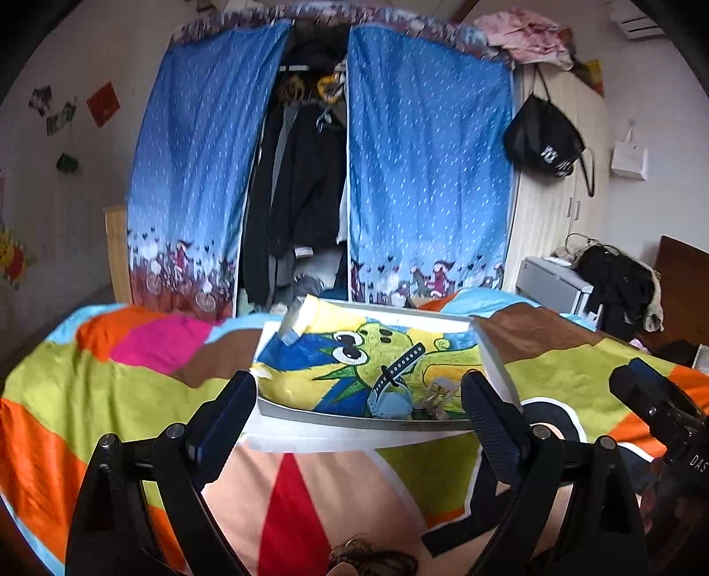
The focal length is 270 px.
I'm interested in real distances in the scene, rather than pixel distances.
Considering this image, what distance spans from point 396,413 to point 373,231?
0.754 meters

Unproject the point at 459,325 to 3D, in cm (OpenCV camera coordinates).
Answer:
(20.5, 5.3, 50.8)

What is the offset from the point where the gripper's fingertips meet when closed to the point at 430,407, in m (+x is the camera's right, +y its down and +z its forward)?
(0.093, 0.100, 0.178)

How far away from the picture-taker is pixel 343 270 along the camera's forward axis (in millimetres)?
1258

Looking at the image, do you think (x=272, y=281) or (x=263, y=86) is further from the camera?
(x=272, y=281)

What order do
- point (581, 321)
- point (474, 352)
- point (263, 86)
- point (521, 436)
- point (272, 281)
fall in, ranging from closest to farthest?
point (521, 436), point (474, 352), point (581, 321), point (263, 86), point (272, 281)

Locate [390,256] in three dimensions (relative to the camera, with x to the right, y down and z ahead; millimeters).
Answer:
(131, -159, 1012)

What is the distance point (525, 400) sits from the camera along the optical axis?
36.0 centimetres

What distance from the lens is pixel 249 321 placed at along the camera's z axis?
1.686 feet

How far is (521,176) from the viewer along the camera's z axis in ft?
3.036

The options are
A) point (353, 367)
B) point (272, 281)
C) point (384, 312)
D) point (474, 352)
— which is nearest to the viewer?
point (353, 367)

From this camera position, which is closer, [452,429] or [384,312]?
[452,429]

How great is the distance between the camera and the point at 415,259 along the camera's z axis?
40.16 inches

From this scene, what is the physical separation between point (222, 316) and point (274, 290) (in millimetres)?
252

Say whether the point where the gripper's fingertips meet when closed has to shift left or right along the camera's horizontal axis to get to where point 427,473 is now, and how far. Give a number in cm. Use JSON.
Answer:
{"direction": "right", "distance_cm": 8.5}

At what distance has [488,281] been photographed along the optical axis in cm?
100.4

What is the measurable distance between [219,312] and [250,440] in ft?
2.876

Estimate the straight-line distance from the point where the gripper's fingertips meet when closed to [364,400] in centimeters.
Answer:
23.6

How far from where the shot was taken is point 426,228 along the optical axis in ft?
3.197

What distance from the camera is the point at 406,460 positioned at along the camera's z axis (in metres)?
0.278

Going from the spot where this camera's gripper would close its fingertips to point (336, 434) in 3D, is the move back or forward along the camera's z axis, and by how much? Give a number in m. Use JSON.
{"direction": "forward", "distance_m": 0.162}

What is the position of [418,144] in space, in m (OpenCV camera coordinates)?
(0.231, -0.569, 0.869)

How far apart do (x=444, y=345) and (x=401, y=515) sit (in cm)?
30.8

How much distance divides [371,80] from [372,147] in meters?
0.272

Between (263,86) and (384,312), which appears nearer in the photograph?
(384,312)

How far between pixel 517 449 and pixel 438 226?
991mm

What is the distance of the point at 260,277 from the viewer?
3.418 feet
